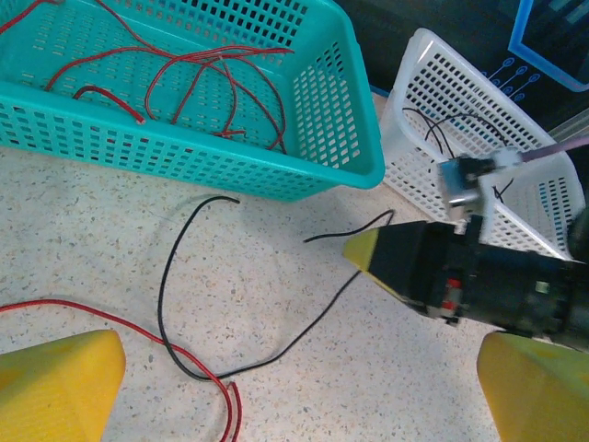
forward distance from the gripper tips along the gripper's axis to the perforated teal plastic basket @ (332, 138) ... 31 cm.
the perforated teal plastic basket lateral side vs the fingertips ... Right.
